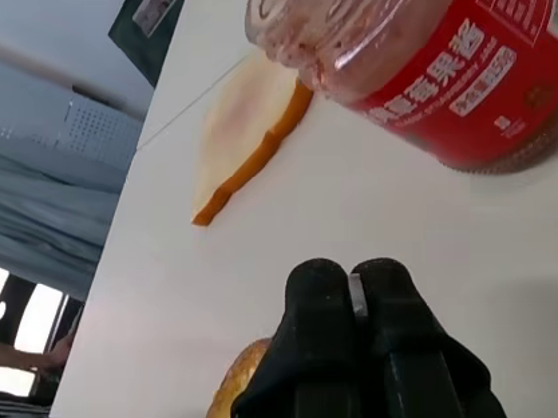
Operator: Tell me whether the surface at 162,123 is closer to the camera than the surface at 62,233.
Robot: yep
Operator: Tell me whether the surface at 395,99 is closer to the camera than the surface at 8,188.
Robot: yep
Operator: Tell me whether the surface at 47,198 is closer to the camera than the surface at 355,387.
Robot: nope
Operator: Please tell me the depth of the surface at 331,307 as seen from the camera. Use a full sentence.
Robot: The distance between the lens and the surface at 331,307 is 7.9 centimetres.
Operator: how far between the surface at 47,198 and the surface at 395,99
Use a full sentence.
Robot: The vector from the surface at 47,198 to the surface at 395,99 has a length of 133.6 centimetres.
